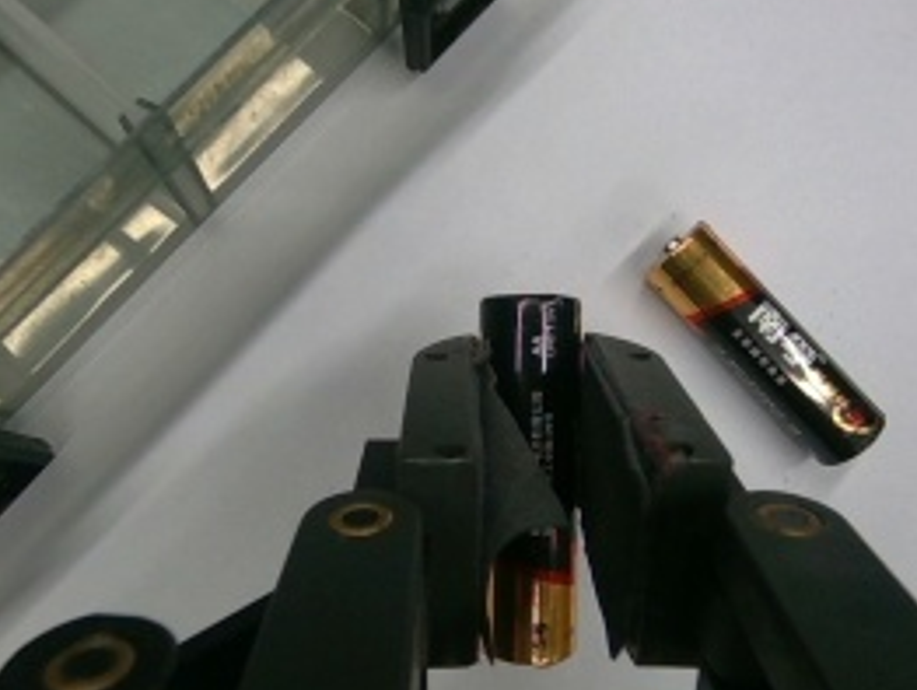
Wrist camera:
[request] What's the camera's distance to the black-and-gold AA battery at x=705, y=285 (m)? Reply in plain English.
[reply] From the lens, the black-and-gold AA battery at x=705, y=285 is about 0.132 m away.
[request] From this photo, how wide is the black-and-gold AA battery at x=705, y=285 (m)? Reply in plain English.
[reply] A gripper closing on the black-and-gold AA battery at x=705, y=285 needs an opening of about 0.012 m.
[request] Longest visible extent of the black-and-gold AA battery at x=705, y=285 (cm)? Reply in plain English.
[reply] The span of the black-and-gold AA battery at x=705, y=285 along its longest direction is 4.9 cm.
